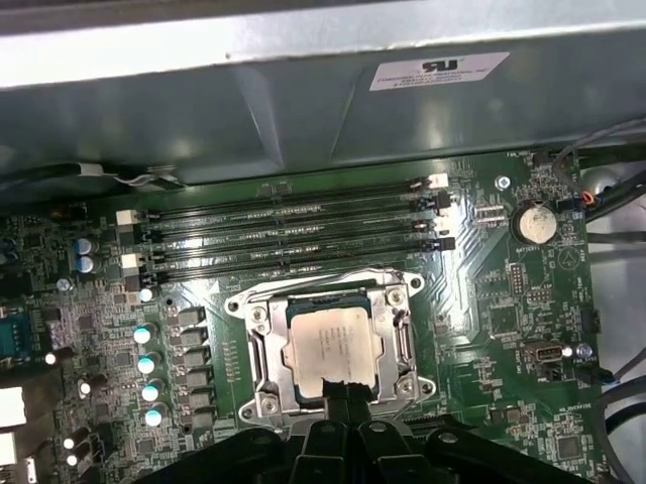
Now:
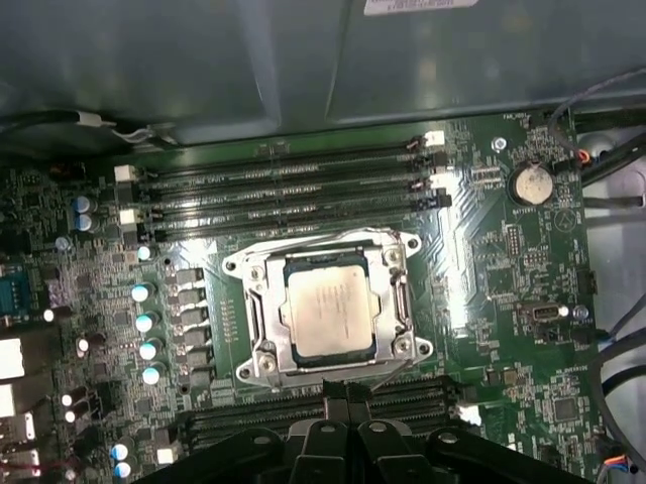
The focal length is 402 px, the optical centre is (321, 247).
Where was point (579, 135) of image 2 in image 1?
[583, 170]
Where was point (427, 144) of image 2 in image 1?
[431, 186]
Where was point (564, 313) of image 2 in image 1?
[568, 353]
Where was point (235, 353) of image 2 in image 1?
[238, 393]
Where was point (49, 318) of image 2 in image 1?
[51, 361]
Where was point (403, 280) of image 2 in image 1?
[406, 321]
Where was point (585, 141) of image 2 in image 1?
[589, 176]
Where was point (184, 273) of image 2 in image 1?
[185, 315]
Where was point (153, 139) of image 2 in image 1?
[155, 181]
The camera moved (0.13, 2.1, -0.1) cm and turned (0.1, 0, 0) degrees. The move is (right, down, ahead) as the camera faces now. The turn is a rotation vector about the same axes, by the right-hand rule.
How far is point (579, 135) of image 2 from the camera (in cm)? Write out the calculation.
Match in image 1: (583, 170)
Lens distortion: small
With the camera's turn undone = (583, 170) rotated by (-0.1, 0, 0) degrees = (583, 171)
Disparity in y = 171 - 135 = 36 px
Pixels from centre = 171 - 247 = -76 px
Depth = (focal length × move down - pixels from centre × move ahead) / disparity = (402 × 2.1 - (-76) × (-0.1)) / 36 = (844.2 - 7.6) / 36 = 836.6 / 36 = 23.2 cm
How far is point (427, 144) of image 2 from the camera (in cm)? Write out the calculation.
Match in image 1: (431, 186)
Lens distortion: small
With the camera's turn undone = (431, 186) rotated by (-0.1, 0, 0) degrees = (431, 187)
Disparity in y = 187 - 144 = 43 px
Pixels from centre = 187 - 247 = -60 px
Depth = (focal length × move down - pixels from centre × move ahead) / disparity = (402 × 2.1 - (-60) × (-0.1)) / 43 = (844.2 - 6) / 43 = 838.2 / 43 = 19.5 cm
